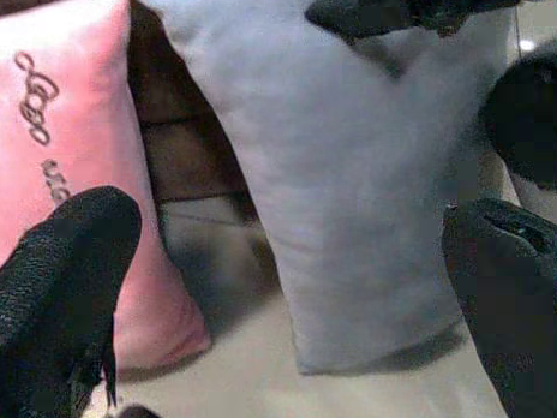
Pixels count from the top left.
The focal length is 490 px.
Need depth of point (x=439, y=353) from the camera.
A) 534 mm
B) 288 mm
A
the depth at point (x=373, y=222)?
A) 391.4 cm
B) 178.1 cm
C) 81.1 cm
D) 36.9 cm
D
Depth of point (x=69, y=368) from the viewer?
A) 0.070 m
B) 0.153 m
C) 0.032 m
A
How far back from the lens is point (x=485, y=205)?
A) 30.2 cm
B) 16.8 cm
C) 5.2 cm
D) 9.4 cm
D
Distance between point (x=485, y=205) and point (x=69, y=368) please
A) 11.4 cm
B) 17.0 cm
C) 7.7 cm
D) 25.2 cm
C
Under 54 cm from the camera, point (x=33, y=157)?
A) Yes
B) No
A
